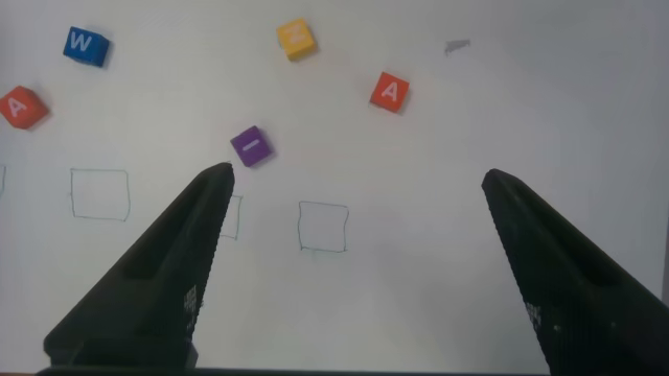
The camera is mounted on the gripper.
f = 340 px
**Claim one: the block at (87, 45) sits left of the matte purple cube at (249, 142). Claim two: the block at (87, 45) sits right of the matte purple cube at (249, 142). Which claim is false, the second claim or the first claim?
(1) the first claim
(2) the second claim**
2

**Cropping away the upper part of the picture bit by bit, which of the matte purple cube at (249, 142) or the block at (87, 45) is the last to remain?
(1) the matte purple cube
(2) the block**
1

